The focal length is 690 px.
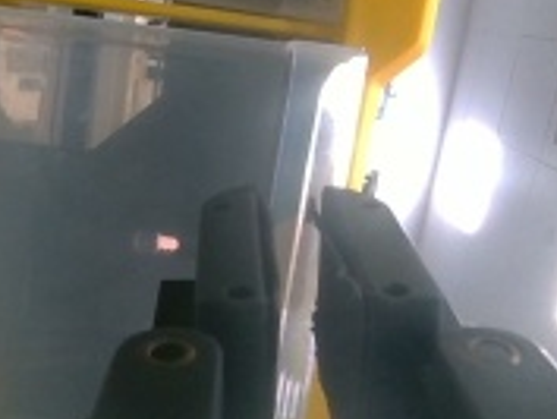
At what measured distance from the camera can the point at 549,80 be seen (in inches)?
135.55

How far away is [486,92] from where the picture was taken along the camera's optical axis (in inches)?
156.22

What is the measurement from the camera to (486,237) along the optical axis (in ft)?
12.537

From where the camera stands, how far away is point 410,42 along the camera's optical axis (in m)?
0.129

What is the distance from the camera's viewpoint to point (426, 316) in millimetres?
76

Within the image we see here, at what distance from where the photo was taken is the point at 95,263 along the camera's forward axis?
0.097 metres

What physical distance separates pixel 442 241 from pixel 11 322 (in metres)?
4.248

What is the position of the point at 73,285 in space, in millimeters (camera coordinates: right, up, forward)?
(-30, -11, 98)

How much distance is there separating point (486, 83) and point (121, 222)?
4120mm

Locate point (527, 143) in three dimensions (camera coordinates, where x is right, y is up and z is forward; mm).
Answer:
(1266, 339, 3596)

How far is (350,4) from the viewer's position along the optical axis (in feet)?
0.419

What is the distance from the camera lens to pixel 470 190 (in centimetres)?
396.7

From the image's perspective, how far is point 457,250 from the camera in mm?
4076

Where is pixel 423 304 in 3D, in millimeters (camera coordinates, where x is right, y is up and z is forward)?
(16, -10, 76)
